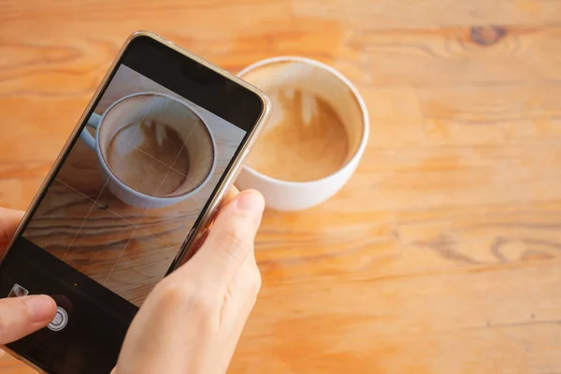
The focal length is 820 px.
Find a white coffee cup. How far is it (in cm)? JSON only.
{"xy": [331, 95], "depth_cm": 59.1}
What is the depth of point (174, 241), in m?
0.500
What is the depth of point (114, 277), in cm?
50.2
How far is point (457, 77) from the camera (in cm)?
67.2
